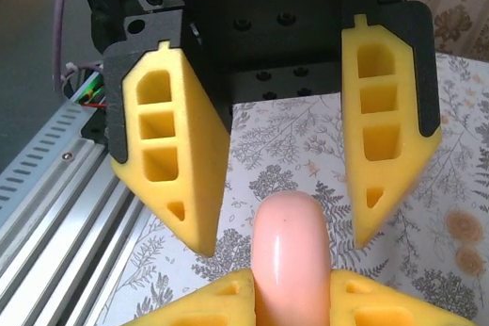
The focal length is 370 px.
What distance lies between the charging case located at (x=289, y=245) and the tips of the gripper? About 1.5 centimeters straight-line.
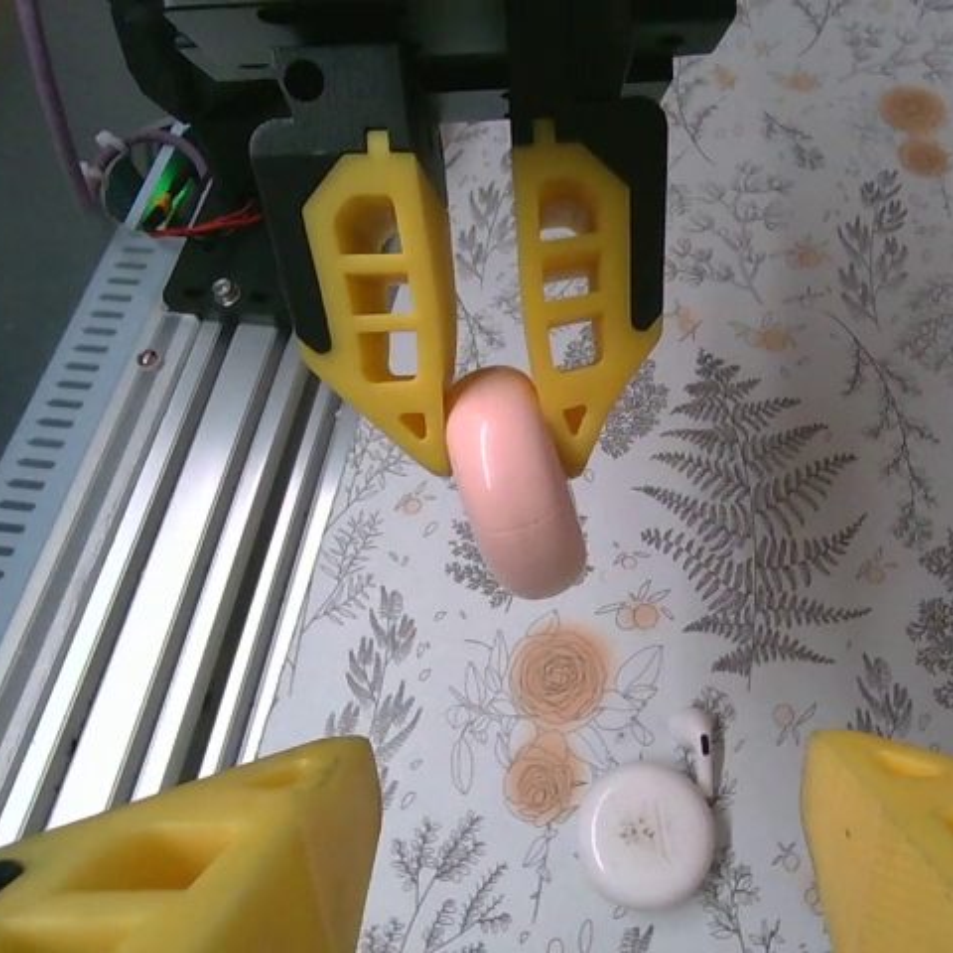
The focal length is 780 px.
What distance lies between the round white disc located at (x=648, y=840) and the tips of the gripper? About 19.7 centimeters straight-line.
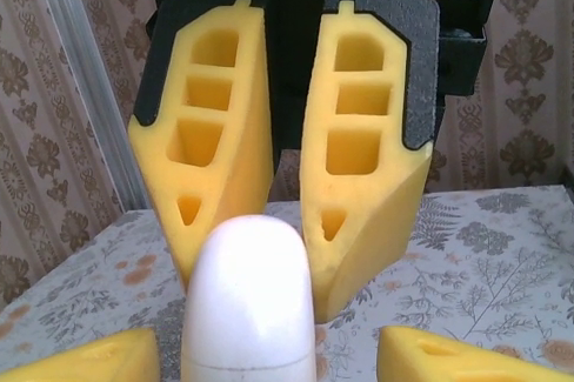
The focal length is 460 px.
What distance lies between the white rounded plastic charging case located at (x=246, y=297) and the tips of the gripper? About 3.2 centimeters straight-line.
